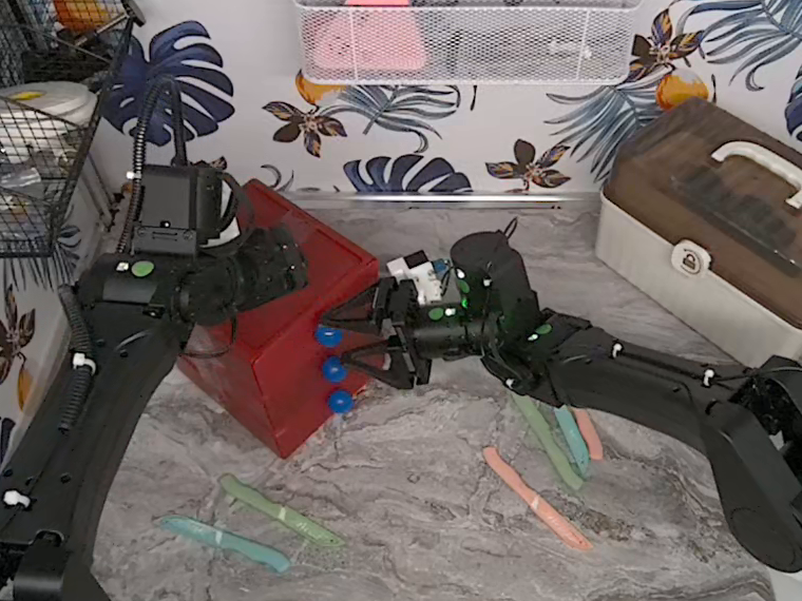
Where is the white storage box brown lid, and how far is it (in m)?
(705, 198), 0.946 m
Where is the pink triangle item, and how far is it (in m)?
(376, 39), 0.894 m
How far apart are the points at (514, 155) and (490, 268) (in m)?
0.543
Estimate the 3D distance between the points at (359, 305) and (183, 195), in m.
0.246
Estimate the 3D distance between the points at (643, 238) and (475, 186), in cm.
34.1
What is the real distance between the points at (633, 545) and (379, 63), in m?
0.628
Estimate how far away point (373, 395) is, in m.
1.020
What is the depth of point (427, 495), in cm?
93.4
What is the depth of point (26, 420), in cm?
105.1
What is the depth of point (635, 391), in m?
0.625
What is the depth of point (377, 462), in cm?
96.4
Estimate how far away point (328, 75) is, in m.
0.934
